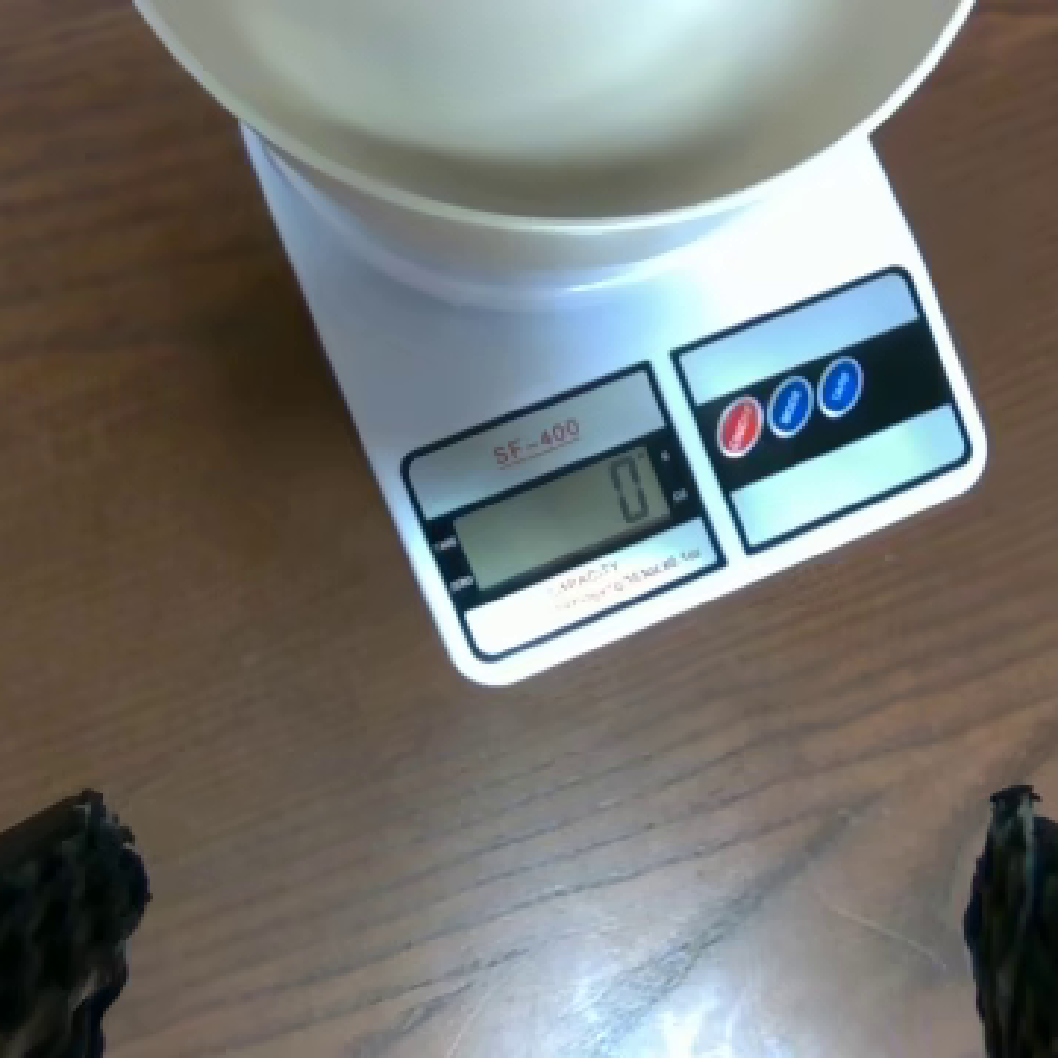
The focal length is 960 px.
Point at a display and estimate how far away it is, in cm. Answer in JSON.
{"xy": [598, 504], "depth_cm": 23.8}
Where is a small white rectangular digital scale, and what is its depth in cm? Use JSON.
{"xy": [650, 436], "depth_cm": 24.0}
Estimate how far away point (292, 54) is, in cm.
21.5
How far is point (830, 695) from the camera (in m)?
0.256
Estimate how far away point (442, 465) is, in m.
0.234
